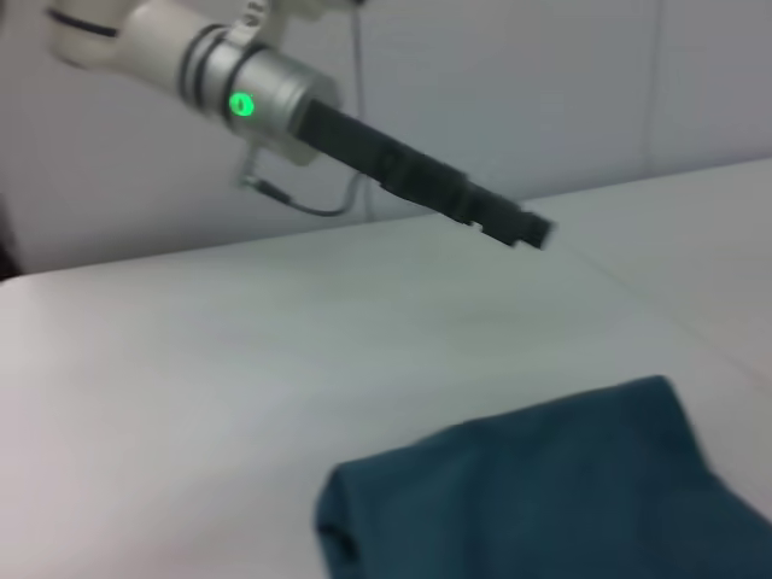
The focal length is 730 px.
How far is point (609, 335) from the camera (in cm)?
64.1
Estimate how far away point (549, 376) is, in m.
0.588
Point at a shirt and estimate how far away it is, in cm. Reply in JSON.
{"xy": [543, 495], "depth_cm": 46.6}
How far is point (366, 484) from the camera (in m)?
0.471
